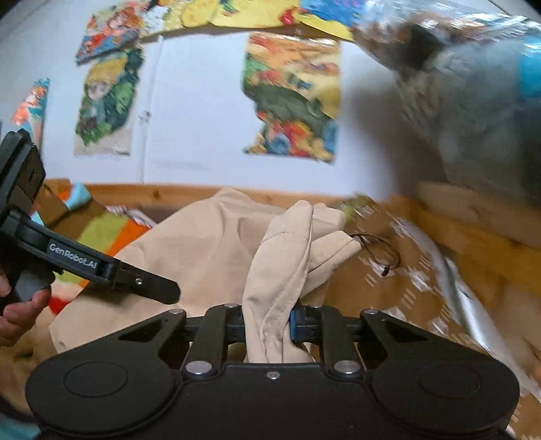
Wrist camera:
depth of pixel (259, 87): 59.5 cm
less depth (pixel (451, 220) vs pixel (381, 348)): pixel (381, 348)
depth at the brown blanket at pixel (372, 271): 37.8 cm
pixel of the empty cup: not in frame
